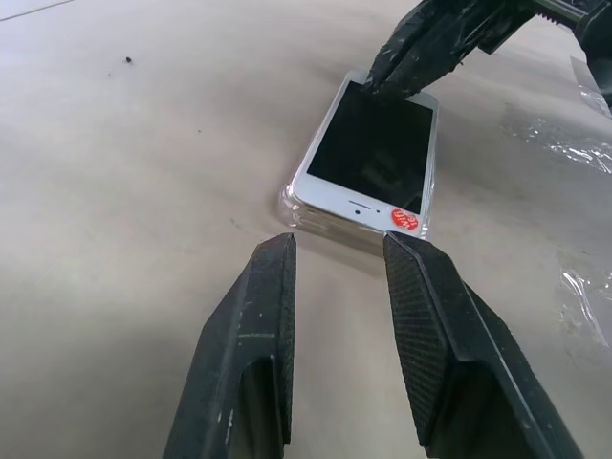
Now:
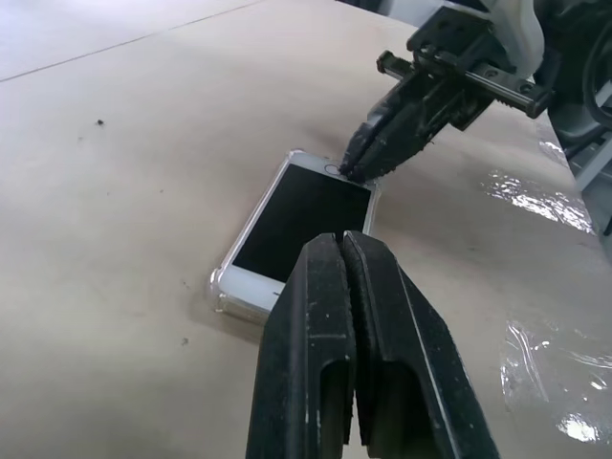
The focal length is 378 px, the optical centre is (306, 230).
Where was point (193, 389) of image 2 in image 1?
hidden
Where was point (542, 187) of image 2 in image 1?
[587, 138]
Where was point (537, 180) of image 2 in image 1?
[581, 130]
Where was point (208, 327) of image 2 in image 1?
hidden
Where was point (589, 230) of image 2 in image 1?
out of view
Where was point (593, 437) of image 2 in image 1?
out of view
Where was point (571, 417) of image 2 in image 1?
out of view
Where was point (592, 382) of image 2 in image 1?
out of view
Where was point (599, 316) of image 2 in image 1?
out of view
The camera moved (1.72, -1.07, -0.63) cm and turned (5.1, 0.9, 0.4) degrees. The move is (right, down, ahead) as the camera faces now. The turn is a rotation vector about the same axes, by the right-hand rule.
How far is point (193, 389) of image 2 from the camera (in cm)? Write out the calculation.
In image 1: hidden, so can't triangulate
Depth ~ 11.0 cm
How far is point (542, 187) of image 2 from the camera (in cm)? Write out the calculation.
In image 1: (587, 138)
Lens distortion: small
With the camera's turn undone = (587, 138) rotated by (-5.1, -0.9, -0.4) degrees = (573, 172)
Disparity in x = 573 - 542 = 31 px
Pixels from centre = 573 - 306 = 267 px
Depth = (focal length * move right - pixels from centre * move ahead) / disparity = (378 * 1.72 - 267 * (-0.63)) / 31 = (650.16 - (-168.21)) / 31 = 818.37 / 31 = 26.4 cm
